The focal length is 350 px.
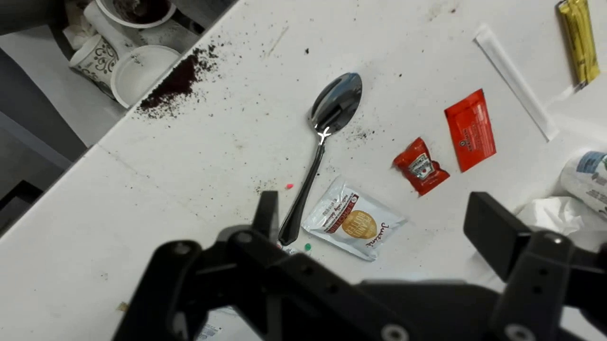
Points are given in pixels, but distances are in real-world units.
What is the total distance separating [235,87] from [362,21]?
0.123 metres

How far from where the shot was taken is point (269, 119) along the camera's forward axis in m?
0.315

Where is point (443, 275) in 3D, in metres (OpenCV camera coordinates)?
(0.184, 0.139, 0.467)

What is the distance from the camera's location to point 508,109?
0.379 meters

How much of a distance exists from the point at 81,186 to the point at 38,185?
15.57 inches

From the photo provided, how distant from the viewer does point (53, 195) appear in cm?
29.5

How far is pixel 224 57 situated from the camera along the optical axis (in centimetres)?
28.4

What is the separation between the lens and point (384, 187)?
0.381 m

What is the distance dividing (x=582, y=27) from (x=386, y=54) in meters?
0.211

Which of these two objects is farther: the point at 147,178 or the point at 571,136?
the point at 571,136

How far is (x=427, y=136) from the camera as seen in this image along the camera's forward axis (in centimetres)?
36.8

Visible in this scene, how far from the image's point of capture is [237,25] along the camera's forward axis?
0.276m

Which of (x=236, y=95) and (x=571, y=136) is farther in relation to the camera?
(x=571, y=136)

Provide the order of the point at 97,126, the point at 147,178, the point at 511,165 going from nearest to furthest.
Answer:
the point at 147,178 → the point at 511,165 → the point at 97,126

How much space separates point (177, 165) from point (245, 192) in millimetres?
68

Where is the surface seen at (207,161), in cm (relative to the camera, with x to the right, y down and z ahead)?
(-9.0, -0.9, 31.7)

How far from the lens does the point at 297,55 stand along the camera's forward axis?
0.979 ft

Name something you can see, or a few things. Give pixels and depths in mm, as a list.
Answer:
- peanut butter packet [355, 218]: 377 mm
- metal spoon [335, 104]: 312 mm
